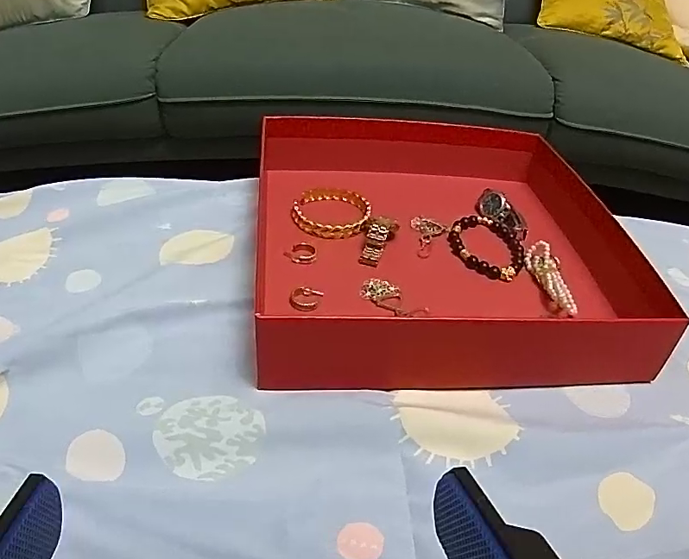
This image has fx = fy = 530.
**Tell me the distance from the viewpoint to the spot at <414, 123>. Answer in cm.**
42.9

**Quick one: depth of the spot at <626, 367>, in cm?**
27.5

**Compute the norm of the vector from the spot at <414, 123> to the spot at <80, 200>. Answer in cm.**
27.6

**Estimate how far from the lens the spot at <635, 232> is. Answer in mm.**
424

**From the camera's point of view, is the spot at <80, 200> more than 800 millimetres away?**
No.

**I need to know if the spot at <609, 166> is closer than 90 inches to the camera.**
Yes.

